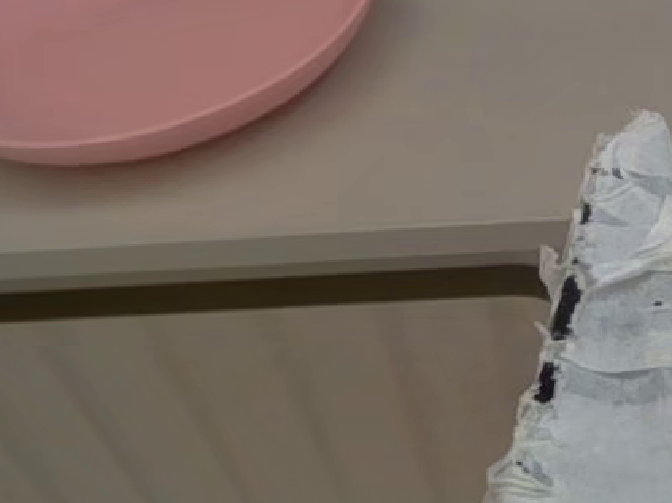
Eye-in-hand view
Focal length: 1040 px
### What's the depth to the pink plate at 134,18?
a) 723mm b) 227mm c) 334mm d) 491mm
d

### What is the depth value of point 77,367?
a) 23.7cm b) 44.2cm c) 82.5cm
b

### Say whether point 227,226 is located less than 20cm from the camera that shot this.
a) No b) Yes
a

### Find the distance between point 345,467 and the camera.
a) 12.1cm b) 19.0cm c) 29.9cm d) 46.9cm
d

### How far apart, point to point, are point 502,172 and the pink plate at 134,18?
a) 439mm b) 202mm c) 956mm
b

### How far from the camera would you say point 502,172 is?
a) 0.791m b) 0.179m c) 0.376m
c

